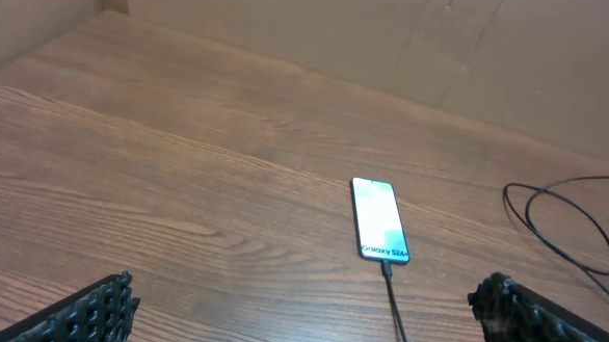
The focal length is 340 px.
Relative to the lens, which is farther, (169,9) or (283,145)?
(169,9)

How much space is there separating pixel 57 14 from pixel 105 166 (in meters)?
0.45

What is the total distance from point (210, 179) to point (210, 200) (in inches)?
1.65

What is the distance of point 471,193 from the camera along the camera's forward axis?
0.65 m

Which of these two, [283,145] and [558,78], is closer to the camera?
[283,145]

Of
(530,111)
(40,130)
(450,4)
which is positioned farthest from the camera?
(530,111)

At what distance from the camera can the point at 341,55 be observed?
0.82 metres

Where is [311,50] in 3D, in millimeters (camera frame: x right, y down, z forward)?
(16, -293, 824)

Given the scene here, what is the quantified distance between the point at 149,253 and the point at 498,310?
15.95 inches

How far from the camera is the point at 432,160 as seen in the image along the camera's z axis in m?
0.70

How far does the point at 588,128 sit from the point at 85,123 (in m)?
1.12

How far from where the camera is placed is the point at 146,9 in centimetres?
81.2

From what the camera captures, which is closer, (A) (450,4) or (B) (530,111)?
(A) (450,4)

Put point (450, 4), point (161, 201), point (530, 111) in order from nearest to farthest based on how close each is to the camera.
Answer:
point (161, 201) → point (450, 4) → point (530, 111)

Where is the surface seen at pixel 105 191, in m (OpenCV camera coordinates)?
(-0.271, 0.028, 0.449)

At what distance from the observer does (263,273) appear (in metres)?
0.42

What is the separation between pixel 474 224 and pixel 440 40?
0.43 m

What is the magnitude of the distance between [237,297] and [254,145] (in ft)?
0.91

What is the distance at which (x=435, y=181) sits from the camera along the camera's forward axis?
0.65m

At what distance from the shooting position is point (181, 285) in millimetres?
388

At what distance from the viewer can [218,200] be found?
1.601ft

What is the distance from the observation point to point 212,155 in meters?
0.55

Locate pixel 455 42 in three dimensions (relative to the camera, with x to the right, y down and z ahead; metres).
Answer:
(0.342, -0.292, 0.774)
